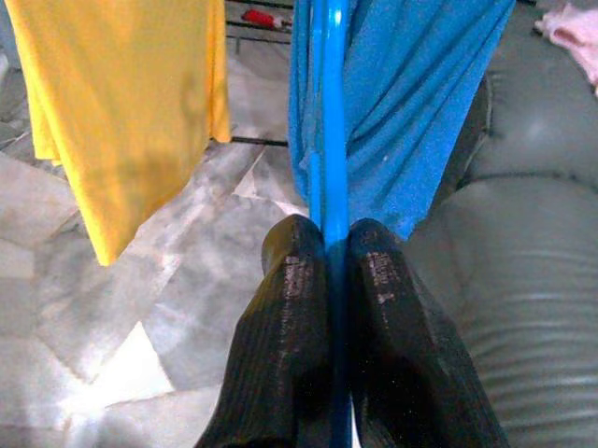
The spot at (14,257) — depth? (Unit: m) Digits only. 0.844
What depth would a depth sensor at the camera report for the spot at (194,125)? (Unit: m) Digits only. 0.737
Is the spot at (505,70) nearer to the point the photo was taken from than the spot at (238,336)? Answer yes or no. no
